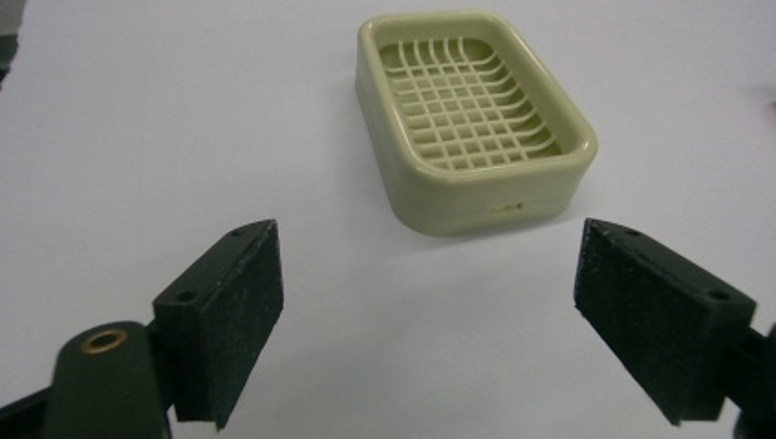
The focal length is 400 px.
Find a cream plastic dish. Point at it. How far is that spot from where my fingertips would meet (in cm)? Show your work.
Where the fingertips would meet: at (422, 246), depth ~ 11.4 cm
Cream plastic dish: at (476, 117), depth ~ 19.1 cm
Forward = object depth - fingertip depth = 19.1 - 11.4 = 7.7 cm
Right of the fingertips ~ 3.3 cm
Down from the fingertips ~ -5.7 cm
Total distance = sqrt(forward**2 + right**2 + down**2) = sqrt(7.7**2 + 3.3**2 + (-5.7)**2) = 10.1 cm
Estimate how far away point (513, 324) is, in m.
0.148
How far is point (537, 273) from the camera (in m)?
0.162
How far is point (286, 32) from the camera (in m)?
0.256
